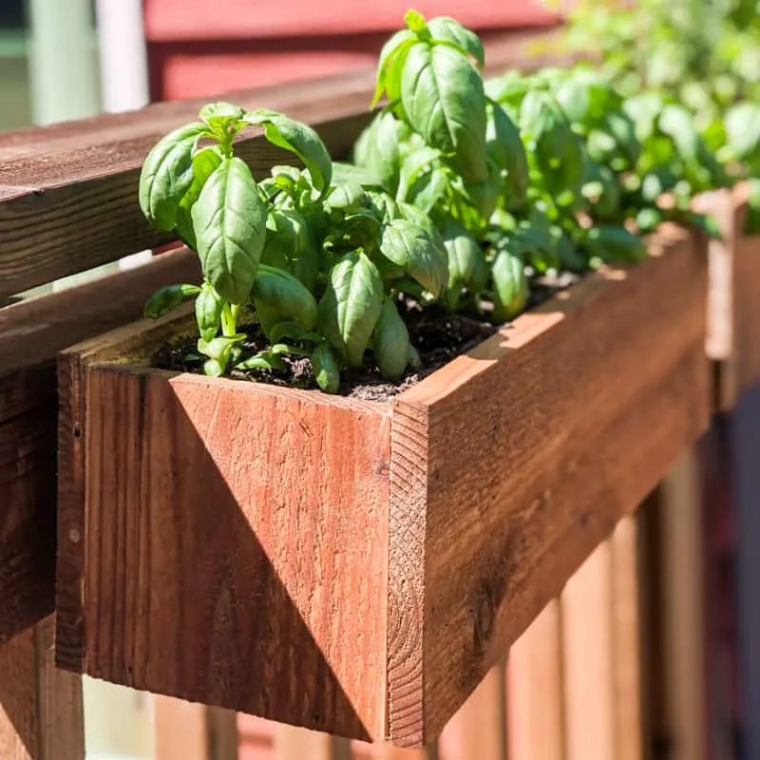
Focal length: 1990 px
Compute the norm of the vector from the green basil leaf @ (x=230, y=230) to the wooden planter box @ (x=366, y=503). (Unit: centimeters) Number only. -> 14.6
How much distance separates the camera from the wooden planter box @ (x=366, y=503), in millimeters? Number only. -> 946
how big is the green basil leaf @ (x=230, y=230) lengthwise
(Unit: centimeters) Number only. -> 6.8
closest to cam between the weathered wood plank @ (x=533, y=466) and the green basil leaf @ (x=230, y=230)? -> green basil leaf
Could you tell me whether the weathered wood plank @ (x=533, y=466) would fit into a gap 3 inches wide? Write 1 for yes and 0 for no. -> 0
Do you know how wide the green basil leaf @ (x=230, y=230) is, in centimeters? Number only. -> 3.4
